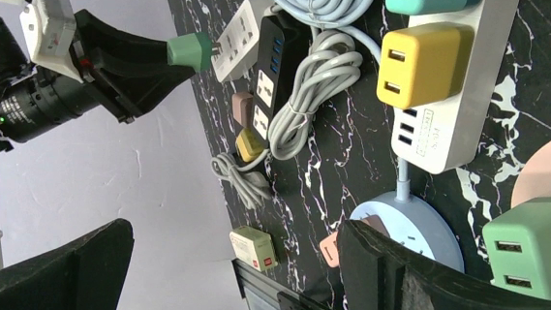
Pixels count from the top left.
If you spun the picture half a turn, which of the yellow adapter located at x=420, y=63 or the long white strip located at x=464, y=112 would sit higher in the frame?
The long white strip.

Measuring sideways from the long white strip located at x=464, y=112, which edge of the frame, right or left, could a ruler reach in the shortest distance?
Right.

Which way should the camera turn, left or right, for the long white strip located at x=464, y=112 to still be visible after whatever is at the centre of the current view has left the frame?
Right.

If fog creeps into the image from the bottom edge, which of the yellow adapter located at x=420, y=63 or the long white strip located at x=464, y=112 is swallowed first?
The long white strip.

